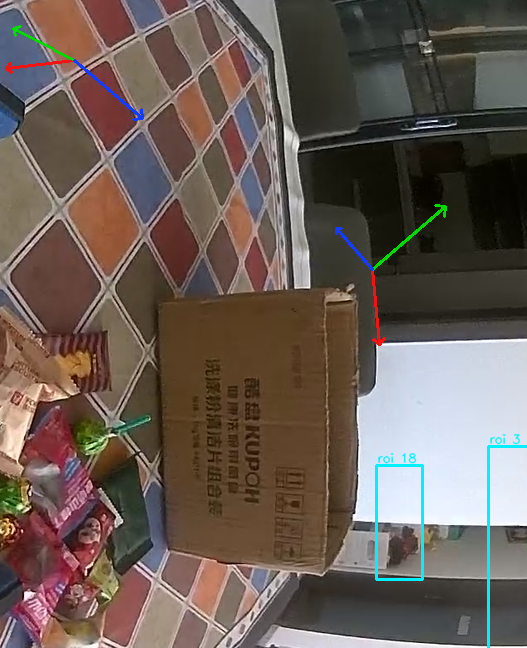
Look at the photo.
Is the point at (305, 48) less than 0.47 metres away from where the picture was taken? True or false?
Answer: false
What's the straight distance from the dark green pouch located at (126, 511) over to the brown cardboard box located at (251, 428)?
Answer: I get 0.117 metres.
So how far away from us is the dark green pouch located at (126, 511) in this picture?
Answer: The camera is 0.364 metres from the dark green pouch located at (126, 511).
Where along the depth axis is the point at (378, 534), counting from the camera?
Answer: I'd estimate 3.502 metres.
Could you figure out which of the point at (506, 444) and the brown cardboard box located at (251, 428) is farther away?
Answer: The point at (506, 444).
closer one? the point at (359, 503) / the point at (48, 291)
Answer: That would be the point at (48, 291).
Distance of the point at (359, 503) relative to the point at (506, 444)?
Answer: The distance is about 0.526 metres.
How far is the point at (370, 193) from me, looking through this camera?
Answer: Somewhere near 3.470 metres.
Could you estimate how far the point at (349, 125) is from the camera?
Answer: The depth is 1.043 metres.
